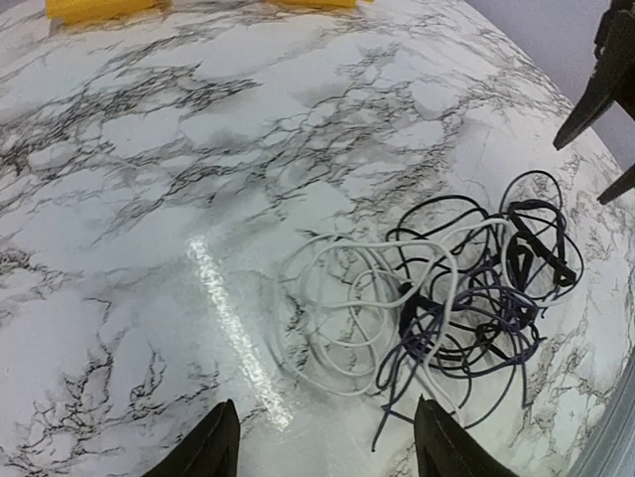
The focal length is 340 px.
Q: Report the depth value at the spot at (215, 182). Answer in a sentence.
A: The z-distance from the camera to the spot at (215, 182) is 0.193 m.
Q: In this picture, how far from the camera is the spot at (385, 436)? Answer in a sentence.
A: The distance between the lens and the spot at (385, 436) is 0.155 m.
Q: Need the closer of the spot at (127, 111) and the spot at (432, 178) to the camera. Answer in a sentence.
A: Of the two, the spot at (127, 111) and the spot at (432, 178), the one nearest the camera is the spot at (127, 111).
